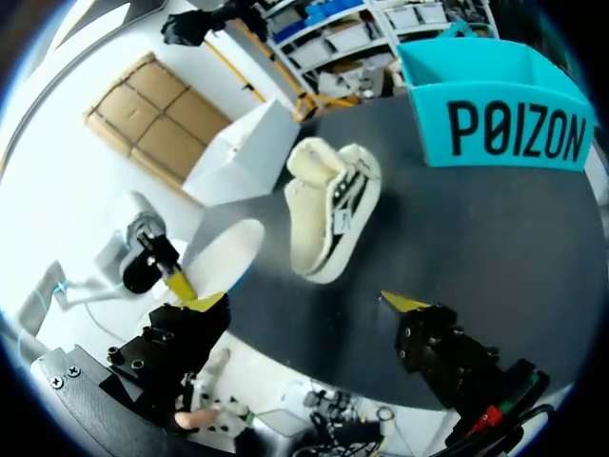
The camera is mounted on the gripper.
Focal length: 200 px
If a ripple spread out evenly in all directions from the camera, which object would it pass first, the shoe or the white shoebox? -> the shoe
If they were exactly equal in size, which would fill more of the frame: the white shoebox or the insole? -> the insole
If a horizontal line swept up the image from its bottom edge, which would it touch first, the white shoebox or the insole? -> the insole
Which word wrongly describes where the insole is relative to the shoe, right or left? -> right
